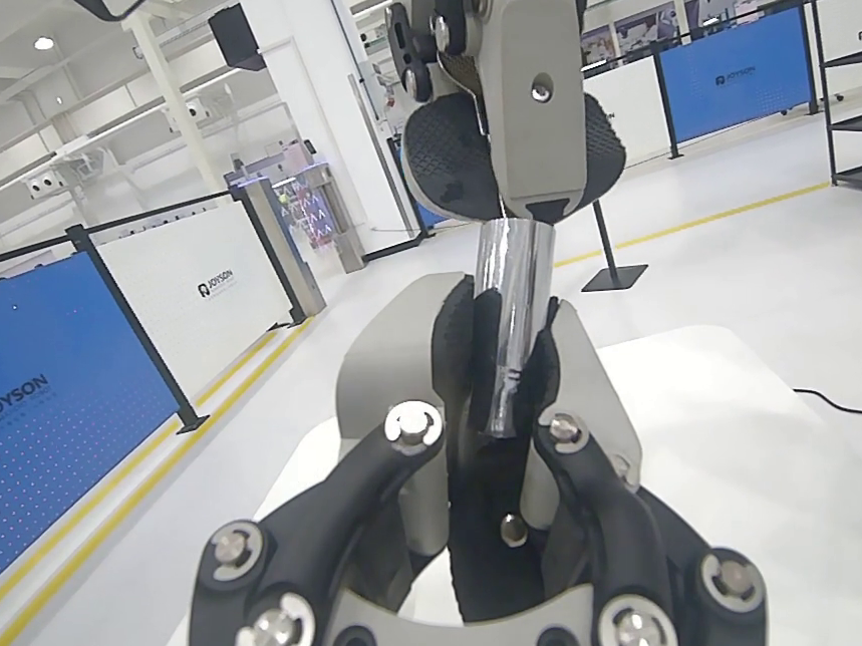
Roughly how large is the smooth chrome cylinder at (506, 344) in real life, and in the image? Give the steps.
Physical size ≈ 5.0 cm
Edges: (498, 436), (518, 218)
Size in the image = √((518 − 498)² + (436 − 218)²) = 219 px
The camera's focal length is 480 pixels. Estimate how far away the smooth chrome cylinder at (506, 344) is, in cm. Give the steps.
Distance = focal length × physical size / size in the image = 480 × 5.0 / 219 = 11.0 cm
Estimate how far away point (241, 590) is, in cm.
6.2
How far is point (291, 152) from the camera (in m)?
5.10
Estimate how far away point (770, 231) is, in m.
2.44
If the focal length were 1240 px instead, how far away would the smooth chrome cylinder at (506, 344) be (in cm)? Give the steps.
Distance = focal length × physical size / size in the image = 1240 × 5.0 / 219 = 28.3 cm
